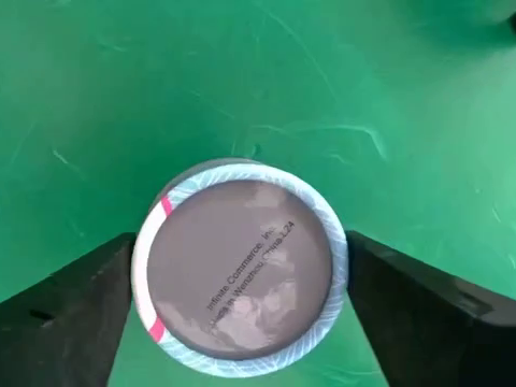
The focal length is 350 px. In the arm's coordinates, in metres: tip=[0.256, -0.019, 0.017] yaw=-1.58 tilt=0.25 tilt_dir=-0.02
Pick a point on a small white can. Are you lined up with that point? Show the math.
Small white can: at (239, 272)
Going straight down, the gripper lands at: (248, 254)
Gap right in the image ≈ -0.004 m
Gap up in the image ≈ -0.002 m
Image right, in the arm's axes = (cos(yaw), sin(yaw)) = (cos(-1.58), sin(-1.58)) = (-0.009, -1.000)
Image up, in the arm's axes = (-sin(yaw), cos(yaw)) = (1.000, -0.009)
Move = gap right × image right + gap up × image up = -0.004 × (-0.009, -1.000) + (-0.002) × (1.000, -0.009) = (-0.002, 0.004) m
Target = tip + move = (0.256, -0.019) + (-0.002, 0.004) = (0.254, -0.015) m
Length of the move = √((-0.002)² + 0.004²) = 0.004 m
Lined up (within 0.02 m)? 0.004 < 0.02, so yes
